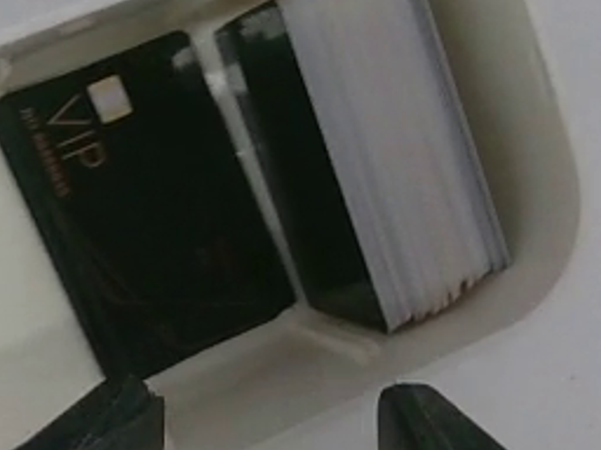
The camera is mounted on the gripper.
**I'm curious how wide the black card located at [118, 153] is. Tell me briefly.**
5.9 cm

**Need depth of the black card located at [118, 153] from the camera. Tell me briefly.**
25.4 cm, roughly.

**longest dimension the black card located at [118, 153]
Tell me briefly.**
8.5 cm, roughly.

